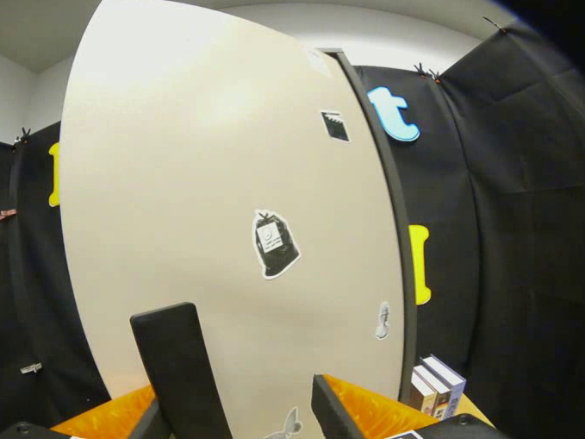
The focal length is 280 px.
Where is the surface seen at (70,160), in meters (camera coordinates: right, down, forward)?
(-0.105, -0.039, 0.104)

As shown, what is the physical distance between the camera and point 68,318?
0.657 metres

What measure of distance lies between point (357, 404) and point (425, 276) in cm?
88.2

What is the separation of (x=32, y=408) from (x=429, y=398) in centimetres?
117.1

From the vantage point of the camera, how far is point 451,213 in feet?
2.969

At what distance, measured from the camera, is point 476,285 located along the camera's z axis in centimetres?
87.2

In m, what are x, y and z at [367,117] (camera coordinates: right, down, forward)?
(0.101, -0.153, 0.339)

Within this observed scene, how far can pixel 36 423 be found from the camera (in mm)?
377

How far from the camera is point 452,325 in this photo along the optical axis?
843mm

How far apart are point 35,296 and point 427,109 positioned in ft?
5.445

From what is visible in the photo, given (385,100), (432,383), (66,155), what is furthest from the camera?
(385,100)

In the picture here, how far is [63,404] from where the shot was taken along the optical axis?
1.712 ft

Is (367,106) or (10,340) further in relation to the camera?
(10,340)

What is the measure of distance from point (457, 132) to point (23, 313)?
1811 millimetres

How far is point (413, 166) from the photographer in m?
0.918

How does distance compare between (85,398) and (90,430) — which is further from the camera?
(85,398)

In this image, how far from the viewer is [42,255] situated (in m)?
0.682
